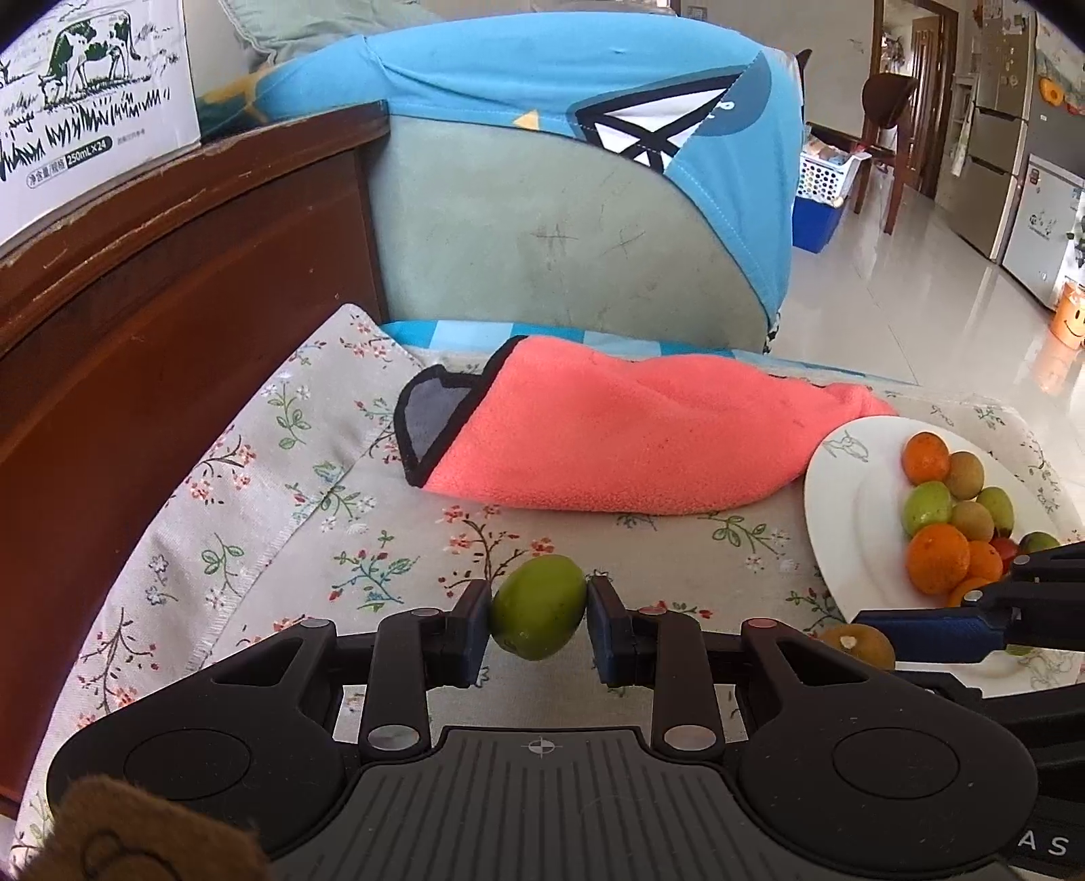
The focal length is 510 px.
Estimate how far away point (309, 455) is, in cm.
25.4
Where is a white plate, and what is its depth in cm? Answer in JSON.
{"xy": [856, 484], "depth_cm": 23.7}
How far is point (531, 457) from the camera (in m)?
0.236
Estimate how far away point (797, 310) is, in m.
1.126
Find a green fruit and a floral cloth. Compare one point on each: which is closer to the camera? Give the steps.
Green fruit: at (536, 610), depth ≈ 13.6 cm
Floral cloth: at (299, 515), depth ≈ 24.0 cm
Depths: 13.6 < 24.0
Closer to the camera: green fruit
